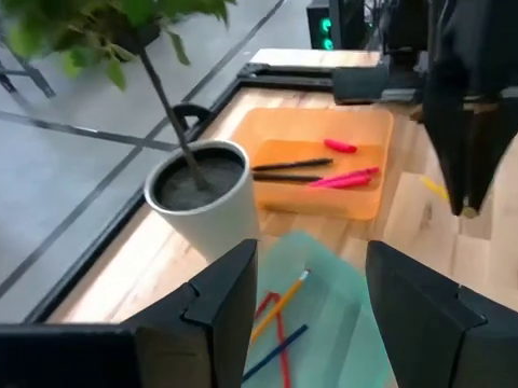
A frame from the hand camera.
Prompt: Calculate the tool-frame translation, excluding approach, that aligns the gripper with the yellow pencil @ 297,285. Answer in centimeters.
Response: 0.3 cm to the right; 20.6 cm down.

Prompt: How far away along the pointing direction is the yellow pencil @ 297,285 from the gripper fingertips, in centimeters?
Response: 29.0 cm.

